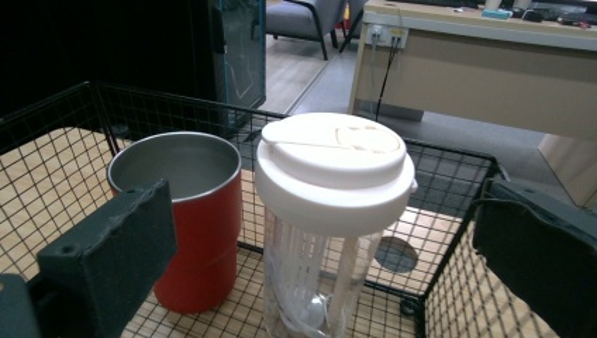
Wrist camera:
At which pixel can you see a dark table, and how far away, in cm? not in frame
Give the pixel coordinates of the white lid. (x=335, y=169)
